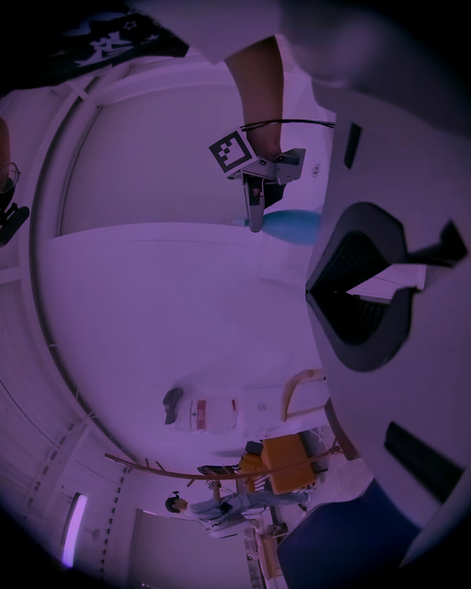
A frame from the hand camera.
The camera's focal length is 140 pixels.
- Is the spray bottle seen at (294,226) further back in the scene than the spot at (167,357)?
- No
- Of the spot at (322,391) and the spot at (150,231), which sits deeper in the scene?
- The spot at (322,391)
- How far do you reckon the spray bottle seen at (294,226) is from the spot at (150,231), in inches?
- About 28.6 in
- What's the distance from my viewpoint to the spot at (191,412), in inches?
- About 29.1 in
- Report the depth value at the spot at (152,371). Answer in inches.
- About 33.9 in
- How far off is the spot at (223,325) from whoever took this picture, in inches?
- About 31.8 in
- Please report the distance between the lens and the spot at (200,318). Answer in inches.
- About 30.9 in
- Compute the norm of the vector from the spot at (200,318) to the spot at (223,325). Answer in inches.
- About 5.7 in
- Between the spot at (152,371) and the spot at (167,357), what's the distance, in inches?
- About 8.5 in
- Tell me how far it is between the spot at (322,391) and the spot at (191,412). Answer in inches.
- About 36.8 in
